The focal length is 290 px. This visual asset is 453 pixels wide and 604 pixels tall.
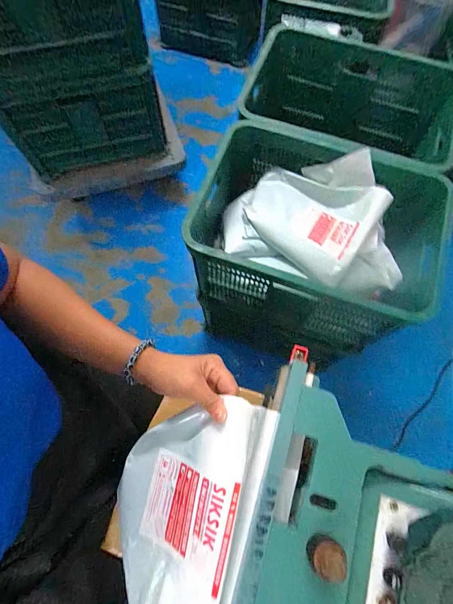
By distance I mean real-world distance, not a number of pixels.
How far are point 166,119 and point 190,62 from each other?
835 mm

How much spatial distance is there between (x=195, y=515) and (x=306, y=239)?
0.603 metres

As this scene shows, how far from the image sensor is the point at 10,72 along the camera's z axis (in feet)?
2.978

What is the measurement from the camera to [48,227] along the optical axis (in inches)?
49.22

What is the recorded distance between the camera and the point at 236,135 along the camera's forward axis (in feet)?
2.444

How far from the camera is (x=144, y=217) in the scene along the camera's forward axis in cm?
132.5

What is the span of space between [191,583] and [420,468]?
10.31 inches

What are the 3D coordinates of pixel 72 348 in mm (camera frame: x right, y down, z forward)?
(-188, 63, 356)

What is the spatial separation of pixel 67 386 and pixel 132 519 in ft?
0.606

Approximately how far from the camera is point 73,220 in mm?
1279

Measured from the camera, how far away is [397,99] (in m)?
0.958

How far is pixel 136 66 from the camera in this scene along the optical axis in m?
0.961

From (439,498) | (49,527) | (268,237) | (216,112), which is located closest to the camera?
(439,498)

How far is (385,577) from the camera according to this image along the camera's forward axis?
256 millimetres

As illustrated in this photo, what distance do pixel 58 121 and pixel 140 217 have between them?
40.6 centimetres

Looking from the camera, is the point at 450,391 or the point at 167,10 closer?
the point at 450,391

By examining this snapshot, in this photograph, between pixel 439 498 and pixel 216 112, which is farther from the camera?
pixel 216 112

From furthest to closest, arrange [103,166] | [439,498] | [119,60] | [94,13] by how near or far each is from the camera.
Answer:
1. [103,166]
2. [119,60]
3. [94,13]
4. [439,498]

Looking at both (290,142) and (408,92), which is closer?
(290,142)

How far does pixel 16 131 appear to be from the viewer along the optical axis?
1.031 metres

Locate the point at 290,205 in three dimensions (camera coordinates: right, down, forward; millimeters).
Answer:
(155, -221, 730)

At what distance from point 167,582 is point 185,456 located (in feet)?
0.396

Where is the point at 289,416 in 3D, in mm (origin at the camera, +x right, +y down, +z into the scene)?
(73, 135, 320)
